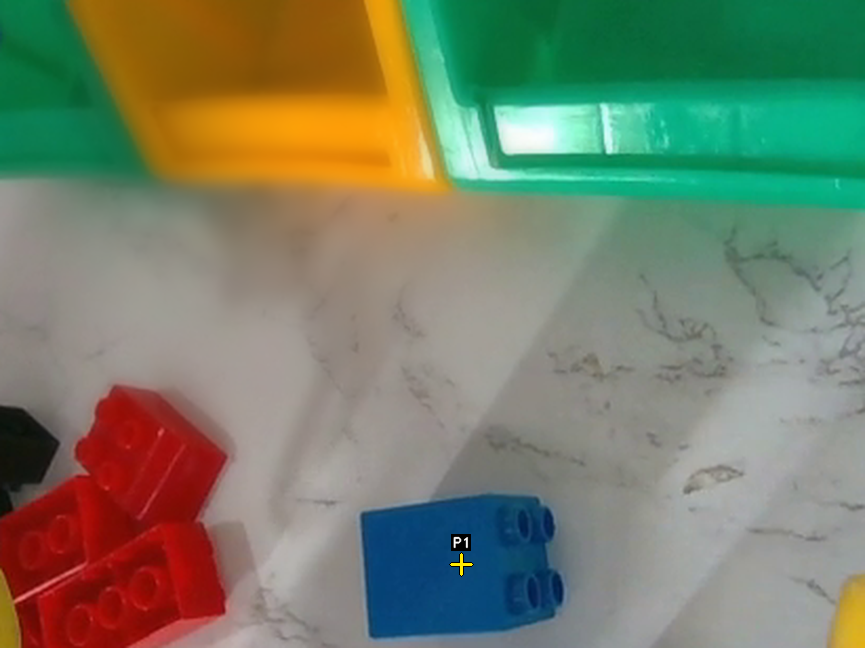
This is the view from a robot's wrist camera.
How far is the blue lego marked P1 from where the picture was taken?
199 millimetres

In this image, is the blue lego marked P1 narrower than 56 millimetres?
Yes

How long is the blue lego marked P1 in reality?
49 millimetres

